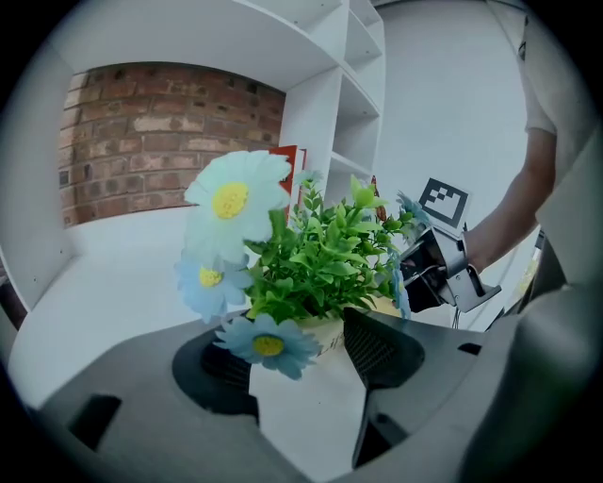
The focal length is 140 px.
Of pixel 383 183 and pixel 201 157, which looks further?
pixel 383 183

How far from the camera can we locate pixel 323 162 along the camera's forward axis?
1.075 ft

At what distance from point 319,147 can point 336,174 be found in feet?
0.993

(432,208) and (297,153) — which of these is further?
(297,153)

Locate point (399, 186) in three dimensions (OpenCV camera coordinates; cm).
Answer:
(35.6, -19.4, 44.0)

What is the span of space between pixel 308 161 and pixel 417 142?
409mm

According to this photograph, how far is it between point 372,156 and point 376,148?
34 millimetres

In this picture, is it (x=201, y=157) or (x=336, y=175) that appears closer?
(x=201, y=157)

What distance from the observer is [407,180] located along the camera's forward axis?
0.417 metres

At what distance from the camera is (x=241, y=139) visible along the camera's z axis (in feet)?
1.396

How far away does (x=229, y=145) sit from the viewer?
409mm

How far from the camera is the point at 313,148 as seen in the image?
1.123ft

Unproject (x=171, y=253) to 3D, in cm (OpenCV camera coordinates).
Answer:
(-29.7, 3.1, 25.8)

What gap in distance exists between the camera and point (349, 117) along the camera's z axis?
1.555ft

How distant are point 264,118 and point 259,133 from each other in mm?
66

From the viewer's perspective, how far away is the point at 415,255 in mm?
135

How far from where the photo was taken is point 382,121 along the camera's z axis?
421 millimetres

